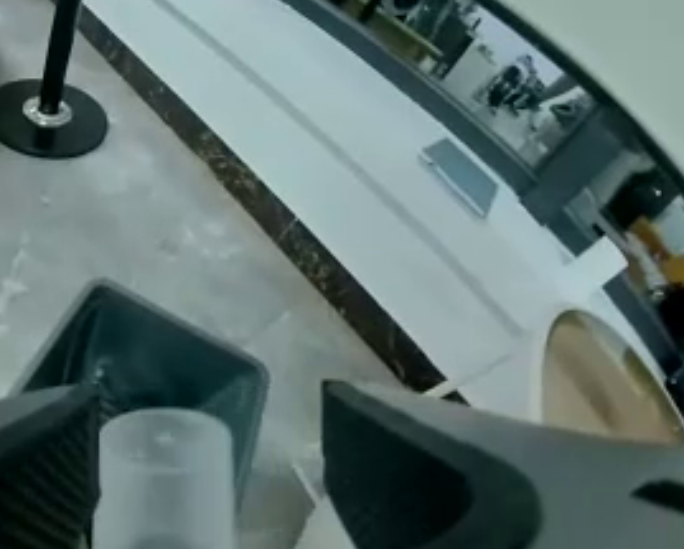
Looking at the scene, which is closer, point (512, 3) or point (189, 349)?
point (189, 349)

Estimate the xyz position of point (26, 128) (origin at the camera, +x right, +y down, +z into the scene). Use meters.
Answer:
(-0.658, -0.299, 0.588)

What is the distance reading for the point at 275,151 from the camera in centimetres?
79.9

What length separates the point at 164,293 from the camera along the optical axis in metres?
0.643

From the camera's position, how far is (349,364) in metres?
0.843

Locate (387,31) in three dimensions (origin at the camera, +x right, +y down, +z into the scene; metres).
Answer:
(0.302, -1.231, 1.799)

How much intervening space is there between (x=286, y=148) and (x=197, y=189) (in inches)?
9.57

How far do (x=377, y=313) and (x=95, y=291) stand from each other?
0.647 metres

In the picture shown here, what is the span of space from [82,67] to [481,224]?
1.111 metres

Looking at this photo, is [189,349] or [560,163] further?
[560,163]

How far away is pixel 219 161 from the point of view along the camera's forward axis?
87.6 cm

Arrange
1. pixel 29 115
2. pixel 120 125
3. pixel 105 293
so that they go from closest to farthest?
pixel 105 293 → pixel 29 115 → pixel 120 125

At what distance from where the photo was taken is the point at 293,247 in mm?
889

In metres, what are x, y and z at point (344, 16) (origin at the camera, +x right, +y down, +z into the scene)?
(0.044, -0.683, 0.908)

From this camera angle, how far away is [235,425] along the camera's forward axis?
0.329 metres

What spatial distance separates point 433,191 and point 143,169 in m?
0.622

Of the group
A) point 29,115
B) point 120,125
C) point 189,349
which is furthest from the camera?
point 120,125

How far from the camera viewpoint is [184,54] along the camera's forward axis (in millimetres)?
786

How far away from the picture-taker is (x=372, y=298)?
0.849 m

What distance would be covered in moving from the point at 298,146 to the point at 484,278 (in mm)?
437

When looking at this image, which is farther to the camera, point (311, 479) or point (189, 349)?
point (311, 479)

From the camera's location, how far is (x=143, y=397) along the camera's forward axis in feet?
1.268

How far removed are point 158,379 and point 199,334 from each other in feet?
0.305
